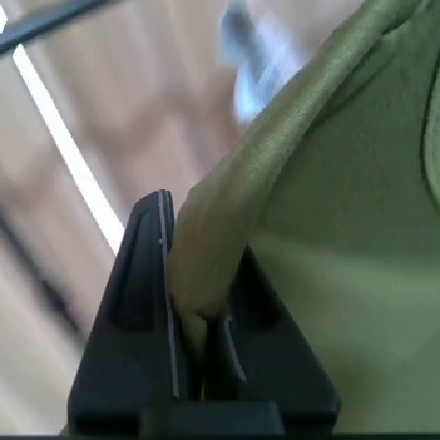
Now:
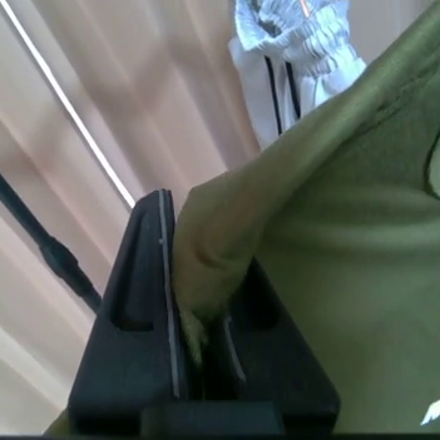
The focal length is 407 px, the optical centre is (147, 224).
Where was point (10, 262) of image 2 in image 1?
out of view
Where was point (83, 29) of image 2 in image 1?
[86, 75]
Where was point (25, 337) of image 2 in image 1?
[0, 371]
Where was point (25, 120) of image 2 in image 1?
[22, 157]
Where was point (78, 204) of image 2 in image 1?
[66, 240]
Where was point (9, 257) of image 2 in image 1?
out of view
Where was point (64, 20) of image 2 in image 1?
[68, 66]
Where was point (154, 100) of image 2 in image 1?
[148, 145]
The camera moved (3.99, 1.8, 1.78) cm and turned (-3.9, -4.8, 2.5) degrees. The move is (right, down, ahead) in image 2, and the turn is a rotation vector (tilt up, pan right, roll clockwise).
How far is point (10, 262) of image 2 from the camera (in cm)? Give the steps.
Same point in image 1: out of view, so can't triangulate
Estimated depth ≈ 76.3 cm
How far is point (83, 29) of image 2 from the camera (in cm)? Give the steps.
Same point in image 1: (86, 75)
Lens distortion: small
With the camera's turn undone = (86, 75) rotated by (3.9, 4.8, -2.5) degrees = (112, 47)
Shift in x = 112 − 83 = 29 px
Pixels from centre = 112 − 147 = -35 px
Depth = (focal length × move right − pixels from centre × move ahead) / shift = (407 × 3.99 − (-35) × 1.78) / 29 = (1623.93 − (-62.3)) / 29 = 1686.23 / 29 = 58.1 cm
